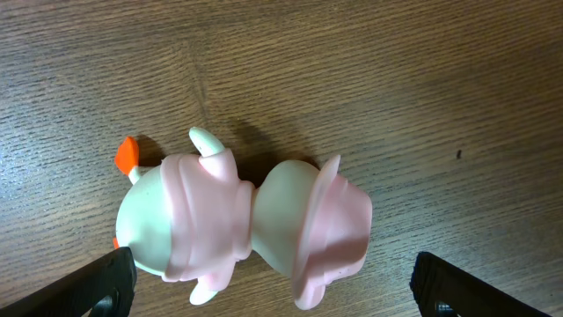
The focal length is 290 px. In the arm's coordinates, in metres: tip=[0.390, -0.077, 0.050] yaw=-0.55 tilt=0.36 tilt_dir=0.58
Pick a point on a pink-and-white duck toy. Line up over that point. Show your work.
Pink-and-white duck toy: at (237, 230)
Spot straight below the gripper: (272, 243)
Error right in the picture ≈ -0.012 m
Error up in the picture ≈ 0.003 m
Picture right, in the arm's axes = (cos(yaw), sin(yaw)) = (cos(-0.55), sin(-0.55)) = (0.853, -0.523)
Picture up, in the arm's axes = (-sin(yaw), cos(yaw)) = (0.523, 0.853)
Move = error right · picture right + error up · picture up = -0.012 · (0.853, -0.523) + 0.003 · (0.523, 0.853) = (-0.009, 0.009) m
Goal = tip + move = (0.390, -0.077) + (-0.009, 0.009) = (0.381, -0.068) m
Distance to move = √((-0.009)² + 0.009²) = 0.013 m
Lined up to begin with (within 0.02 m)? 0.013 < 0.02, so yes
